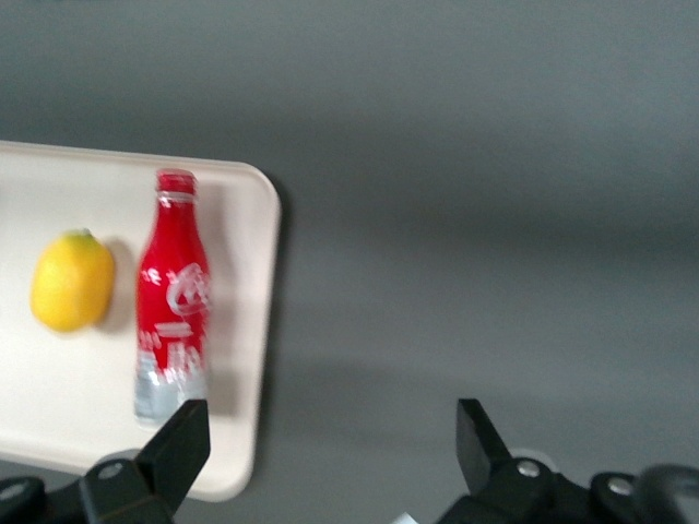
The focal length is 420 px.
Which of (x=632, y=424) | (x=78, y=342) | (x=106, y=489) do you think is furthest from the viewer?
(x=78, y=342)

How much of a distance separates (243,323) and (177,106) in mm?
196

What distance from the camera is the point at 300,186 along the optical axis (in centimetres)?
34.7

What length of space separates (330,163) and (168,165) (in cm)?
13.9

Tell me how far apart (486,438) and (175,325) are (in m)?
0.26

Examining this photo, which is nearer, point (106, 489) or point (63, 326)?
point (106, 489)

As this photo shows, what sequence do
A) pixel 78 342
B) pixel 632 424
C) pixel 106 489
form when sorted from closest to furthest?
pixel 106 489, pixel 632 424, pixel 78 342

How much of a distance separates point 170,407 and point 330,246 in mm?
171

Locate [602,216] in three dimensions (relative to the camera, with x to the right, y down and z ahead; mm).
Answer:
(190, -35, 320)

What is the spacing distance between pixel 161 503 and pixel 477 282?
0.930ft

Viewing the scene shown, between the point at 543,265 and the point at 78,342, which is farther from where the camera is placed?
the point at 78,342

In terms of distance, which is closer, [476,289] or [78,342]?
[476,289]

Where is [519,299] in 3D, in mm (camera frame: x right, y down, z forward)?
(127, 29, 325)

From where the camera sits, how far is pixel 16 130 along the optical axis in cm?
37.7

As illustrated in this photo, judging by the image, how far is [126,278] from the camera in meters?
0.36

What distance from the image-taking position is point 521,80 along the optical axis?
0.33m

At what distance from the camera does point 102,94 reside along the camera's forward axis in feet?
1.21

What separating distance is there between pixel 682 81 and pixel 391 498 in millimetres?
392

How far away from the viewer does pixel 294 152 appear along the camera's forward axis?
349mm

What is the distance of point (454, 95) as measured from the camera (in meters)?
0.34

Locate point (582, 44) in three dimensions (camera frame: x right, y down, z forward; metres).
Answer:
(0.178, -0.171, 0.325)

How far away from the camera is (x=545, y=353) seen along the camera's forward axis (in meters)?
0.32

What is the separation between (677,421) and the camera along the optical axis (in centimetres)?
31.0
